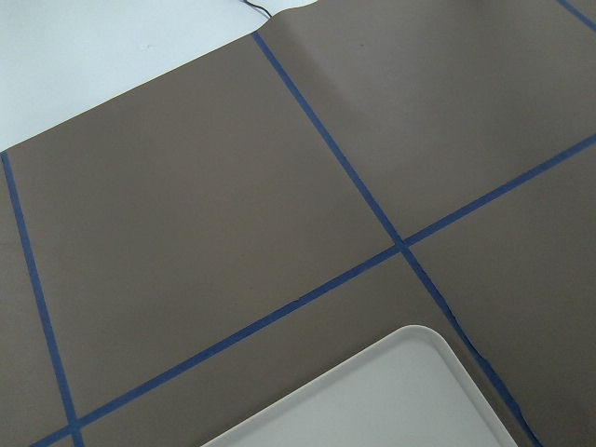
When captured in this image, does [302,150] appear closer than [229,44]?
Yes

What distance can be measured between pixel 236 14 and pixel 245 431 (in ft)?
2.364

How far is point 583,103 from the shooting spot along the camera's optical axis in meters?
0.539

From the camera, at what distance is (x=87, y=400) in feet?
1.510

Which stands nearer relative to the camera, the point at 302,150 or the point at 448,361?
the point at 448,361

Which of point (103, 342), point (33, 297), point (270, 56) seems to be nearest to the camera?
point (103, 342)

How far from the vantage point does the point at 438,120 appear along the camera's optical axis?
552 millimetres

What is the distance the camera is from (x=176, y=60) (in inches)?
30.88

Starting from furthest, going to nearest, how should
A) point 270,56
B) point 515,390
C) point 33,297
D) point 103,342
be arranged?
point 270,56 > point 33,297 > point 103,342 > point 515,390

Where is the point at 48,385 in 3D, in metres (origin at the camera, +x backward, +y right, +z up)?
(-0.471, -0.273, -0.174)

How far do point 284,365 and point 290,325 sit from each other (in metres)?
0.042

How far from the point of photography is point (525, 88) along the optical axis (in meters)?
0.557

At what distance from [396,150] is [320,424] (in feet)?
1.075

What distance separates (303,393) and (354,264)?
0.148 m

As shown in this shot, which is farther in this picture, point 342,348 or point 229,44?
point 229,44

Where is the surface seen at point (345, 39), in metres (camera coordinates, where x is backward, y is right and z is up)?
(-0.624, 0.067, 0.269)

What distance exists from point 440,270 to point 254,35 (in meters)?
0.434

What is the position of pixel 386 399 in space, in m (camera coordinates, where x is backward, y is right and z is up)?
(-0.428, 0.087, -0.172)

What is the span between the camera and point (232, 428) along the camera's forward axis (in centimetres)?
43.0

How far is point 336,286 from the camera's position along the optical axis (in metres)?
0.481

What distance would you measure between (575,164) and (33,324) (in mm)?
659

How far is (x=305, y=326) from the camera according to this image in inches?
18.39

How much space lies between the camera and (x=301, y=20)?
648mm
